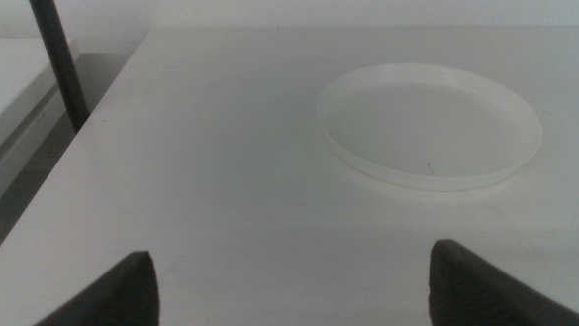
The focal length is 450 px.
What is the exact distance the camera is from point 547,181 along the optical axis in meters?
0.343

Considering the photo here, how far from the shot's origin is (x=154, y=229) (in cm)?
30.8

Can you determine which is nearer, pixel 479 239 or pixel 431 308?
pixel 431 308

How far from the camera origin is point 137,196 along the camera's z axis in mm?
333

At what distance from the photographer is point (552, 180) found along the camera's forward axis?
34.4 cm

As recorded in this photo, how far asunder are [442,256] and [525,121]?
12.99 inches

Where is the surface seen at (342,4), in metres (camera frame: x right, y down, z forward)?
(0.067, -0.199, 0.564)

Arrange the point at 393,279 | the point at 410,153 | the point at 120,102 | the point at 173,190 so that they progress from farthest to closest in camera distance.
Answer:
the point at 120,102, the point at 410,153, the point at 173,190, the point at 393,279

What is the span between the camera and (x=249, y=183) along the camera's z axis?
1.130ft

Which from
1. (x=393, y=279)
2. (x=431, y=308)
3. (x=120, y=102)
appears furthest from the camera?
(x=120, y=102)

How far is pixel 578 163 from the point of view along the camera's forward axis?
359 mm

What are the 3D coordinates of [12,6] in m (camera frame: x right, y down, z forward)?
(-0.356, -0.201, 0.573)

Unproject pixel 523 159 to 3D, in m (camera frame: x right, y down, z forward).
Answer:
(0.181, -0.003, 0.352)

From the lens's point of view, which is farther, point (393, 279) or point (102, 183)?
point (102, 183)

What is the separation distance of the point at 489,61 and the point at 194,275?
404mm

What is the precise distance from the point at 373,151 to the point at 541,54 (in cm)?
28.8

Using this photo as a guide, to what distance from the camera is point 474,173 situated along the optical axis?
349 millimetres

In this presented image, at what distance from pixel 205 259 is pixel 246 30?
38.4cm

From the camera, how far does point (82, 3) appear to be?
0.568 metres

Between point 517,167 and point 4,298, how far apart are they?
35.0cm

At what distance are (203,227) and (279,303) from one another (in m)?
0.081

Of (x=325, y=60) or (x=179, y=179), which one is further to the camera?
(x=325, y=60)

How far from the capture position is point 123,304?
95 mm
